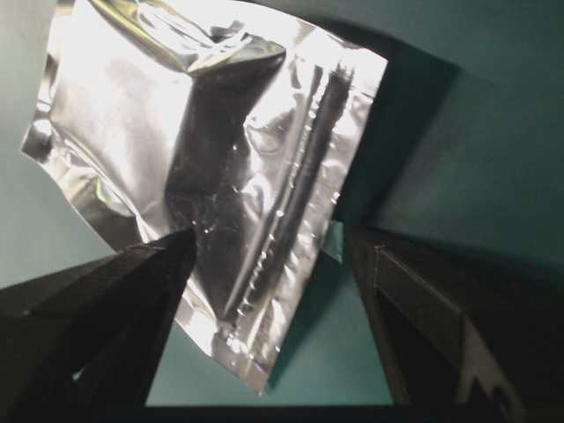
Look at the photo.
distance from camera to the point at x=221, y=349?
20.2 cm
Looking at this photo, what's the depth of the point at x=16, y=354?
8.6 cm
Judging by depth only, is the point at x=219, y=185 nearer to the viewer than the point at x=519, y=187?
No
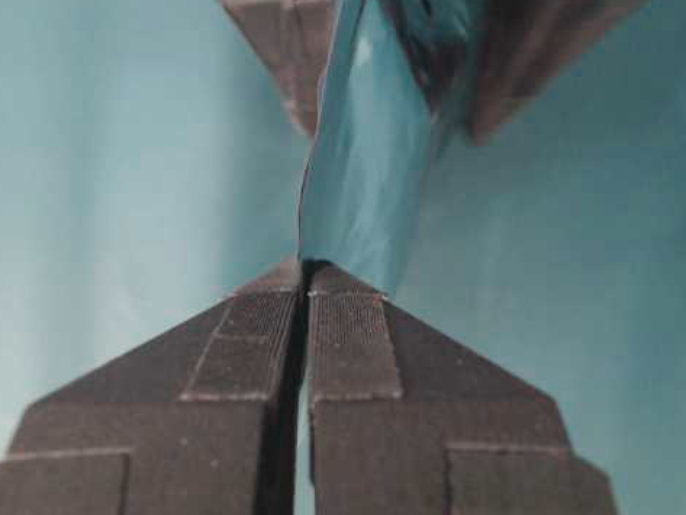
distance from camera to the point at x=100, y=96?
31.2 cm
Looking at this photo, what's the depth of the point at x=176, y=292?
34.0 cm
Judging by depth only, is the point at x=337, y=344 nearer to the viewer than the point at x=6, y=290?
Yes
